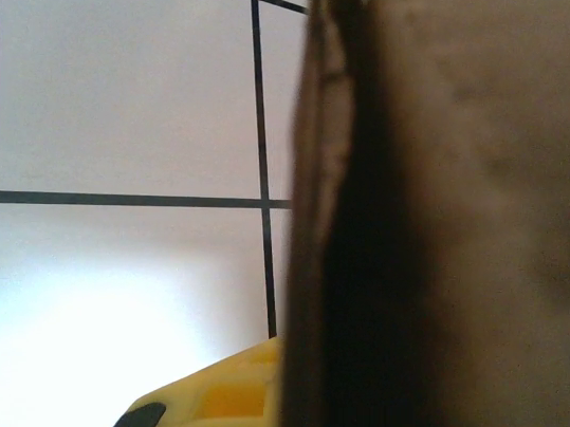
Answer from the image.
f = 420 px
Query: Pick the farther one: point (182, 70) or point (342, 367).
Result: Point (182, 70)
Query: Pick the farther one: point (440, 106) or point (423, 396).
Result: Point (440, 106)
Query: Pick the farther one: point (268, 336) or point (552, 76).
Result: Point (552, 76)
Query: Give me the depth of point (385, 130). Measure in centimetres.
Result: 18.7 cm
Query: Estimate how far point (342, 367) lies from point (385, 130) in the physical scene. Measure in centimetres.
Result: 13.3 cm
